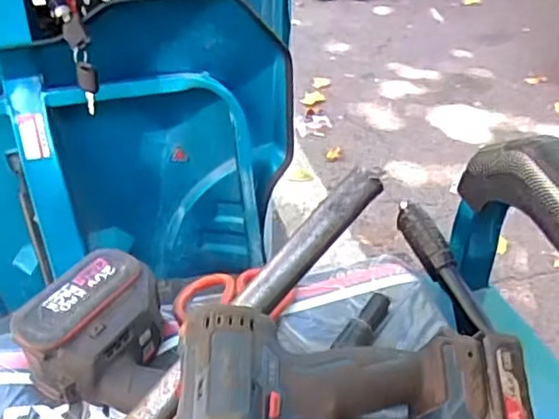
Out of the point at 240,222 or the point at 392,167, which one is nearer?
the point at 240,222

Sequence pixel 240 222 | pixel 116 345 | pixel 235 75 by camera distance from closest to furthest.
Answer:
1. pixel 116 345
2. pixel 235 75
3. pixel 240 222

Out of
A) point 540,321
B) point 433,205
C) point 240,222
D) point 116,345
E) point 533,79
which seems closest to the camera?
point 116,345

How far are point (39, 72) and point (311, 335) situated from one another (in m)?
0.56

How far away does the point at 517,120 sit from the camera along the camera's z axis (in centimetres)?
209.3

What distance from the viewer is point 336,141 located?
79.38 inches

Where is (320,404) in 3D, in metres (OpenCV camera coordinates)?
(0.025, 0.118, 0.369)

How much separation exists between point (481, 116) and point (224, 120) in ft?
4.51

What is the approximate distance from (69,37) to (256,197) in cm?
40.3

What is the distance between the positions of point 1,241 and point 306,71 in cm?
159.4

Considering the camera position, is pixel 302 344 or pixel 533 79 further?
pixel 533 79

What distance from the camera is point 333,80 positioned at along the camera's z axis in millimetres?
2358

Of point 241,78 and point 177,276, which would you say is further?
point 177,276

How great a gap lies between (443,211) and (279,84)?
0.87 m

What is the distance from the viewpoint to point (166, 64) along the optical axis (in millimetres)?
927

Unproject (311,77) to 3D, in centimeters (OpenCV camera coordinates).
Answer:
(12.0, -49.0, 239.5)

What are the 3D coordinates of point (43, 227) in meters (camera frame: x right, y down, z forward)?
(-0.343, 0.027, 0.910)

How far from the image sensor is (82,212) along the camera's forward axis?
1.05 metres

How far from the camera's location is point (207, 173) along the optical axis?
1052mm

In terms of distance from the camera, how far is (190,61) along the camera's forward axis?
927 mm

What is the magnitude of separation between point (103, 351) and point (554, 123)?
1908 millimetres

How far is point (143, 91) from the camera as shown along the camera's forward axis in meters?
0.92

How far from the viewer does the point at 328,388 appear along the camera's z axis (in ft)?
1.23
